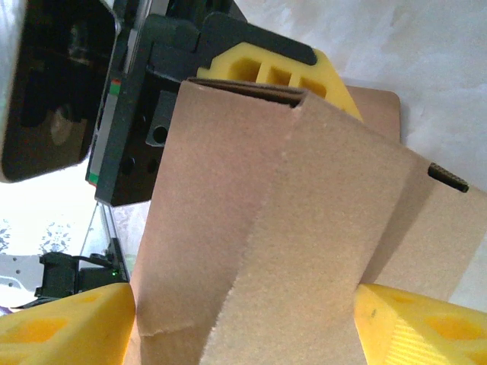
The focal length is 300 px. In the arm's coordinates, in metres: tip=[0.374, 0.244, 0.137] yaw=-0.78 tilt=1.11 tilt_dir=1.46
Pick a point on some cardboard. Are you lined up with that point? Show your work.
Cardboard: pixel (284, 204)
Where the gripper would land, going straight down: (245, 298)
Error right in the picture ≈ 0.033 m
Error up in the picture ≈ 0.021 m
Picture right, in the arm's axes = (cos(yaw), sin(yaw)) = (cos(-0.78), sin(-0.78)) = (0.711, -0.703)
Picture up, in the arm's axes = (-sin(yaw), cos(yaw)) = (0.703, 0.711)
Move = error right × picture right + error up × picture up = 0.033 × (0.711, -0.703) + 0.021 × (0.703, 0.711) = (0.038, -0.008) m
New position = tip + move = (0.374, 0.244) + (0.038, -0.008) = (0.412, 0.236) m
Length of the move = √(0.038² + (-0.008)²) = 0.039 m
Lined up (within 0.02 m)? 0.039 ≥ 0.02, so no
